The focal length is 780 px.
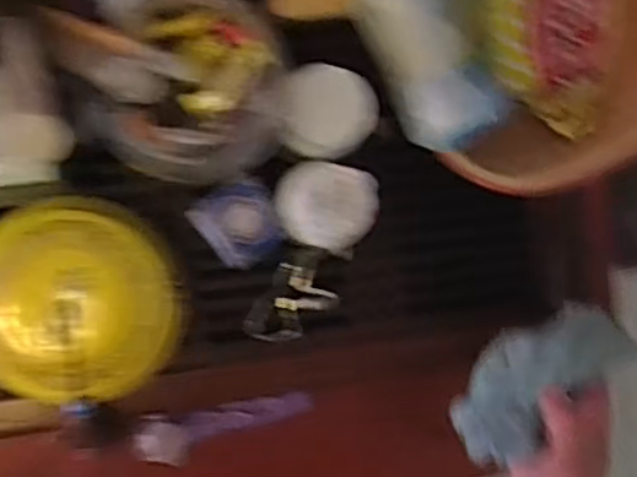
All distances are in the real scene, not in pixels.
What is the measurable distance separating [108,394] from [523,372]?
25.0 centimetres

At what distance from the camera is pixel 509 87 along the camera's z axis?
1.629 ft

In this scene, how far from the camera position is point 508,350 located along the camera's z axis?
506mm

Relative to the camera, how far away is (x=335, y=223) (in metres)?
0.44

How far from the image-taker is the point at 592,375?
1.521 ft

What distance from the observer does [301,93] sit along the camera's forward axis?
0.43 meters

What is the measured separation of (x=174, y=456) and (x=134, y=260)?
0.20 metres

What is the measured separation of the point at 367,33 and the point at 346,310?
198mm

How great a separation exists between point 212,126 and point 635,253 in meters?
0.71

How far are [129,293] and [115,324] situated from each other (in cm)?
1.9

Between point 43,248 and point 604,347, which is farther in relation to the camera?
point 604,347

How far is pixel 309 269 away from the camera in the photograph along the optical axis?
0.53 metres

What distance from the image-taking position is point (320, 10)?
45.2 centimetres

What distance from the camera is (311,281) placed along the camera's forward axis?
20.63 inches

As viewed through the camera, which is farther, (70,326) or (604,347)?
(604,347)

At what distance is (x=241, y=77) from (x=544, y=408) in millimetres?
259

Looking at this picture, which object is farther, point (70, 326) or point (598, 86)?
point (598, 86)

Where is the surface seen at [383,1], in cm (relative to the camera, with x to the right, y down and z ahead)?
(3.6, -13.3, 44.0)

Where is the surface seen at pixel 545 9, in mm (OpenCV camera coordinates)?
(135, -136, 466)

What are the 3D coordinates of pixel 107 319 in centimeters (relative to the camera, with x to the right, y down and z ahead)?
(-11.6, 4.5, 42.9)

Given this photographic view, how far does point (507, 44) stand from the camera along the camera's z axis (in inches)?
19.07
